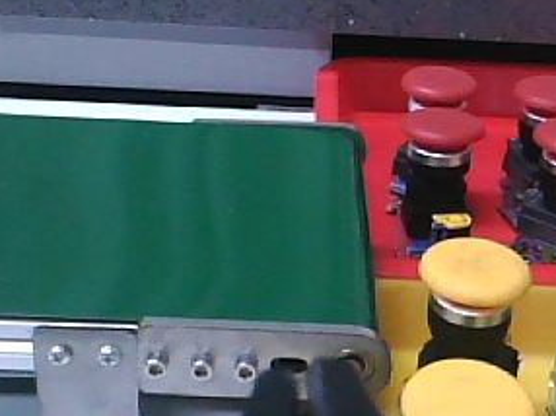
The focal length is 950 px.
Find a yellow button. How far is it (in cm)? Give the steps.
Location: (469, 269)
Edge pixels: (420, 273), (529, 273)
Size in the image = 529 − 420 = 109 px
True size ≈ 3.7 cm
Depth = focal length × true size ÷ size in the image = 950 × 3.7 ÷ 109 = 32.2 cm
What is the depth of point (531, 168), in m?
0.481
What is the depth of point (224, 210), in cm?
37.2
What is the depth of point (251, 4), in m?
0.581
